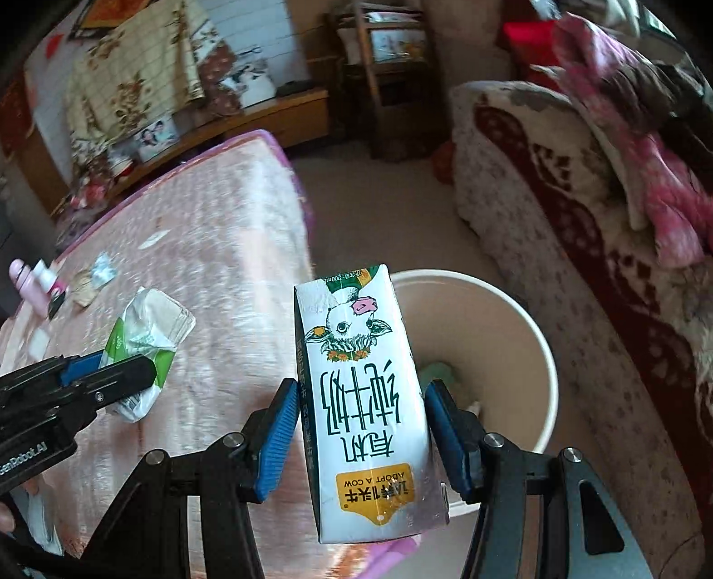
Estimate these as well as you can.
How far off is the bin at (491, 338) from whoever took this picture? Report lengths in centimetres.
32.2

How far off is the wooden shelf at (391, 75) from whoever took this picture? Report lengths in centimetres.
102.5

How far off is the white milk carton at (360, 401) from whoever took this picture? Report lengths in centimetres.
9.2

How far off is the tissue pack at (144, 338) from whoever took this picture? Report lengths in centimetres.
11.1

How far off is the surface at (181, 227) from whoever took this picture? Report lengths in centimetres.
35.6

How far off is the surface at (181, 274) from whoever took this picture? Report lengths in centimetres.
27.7

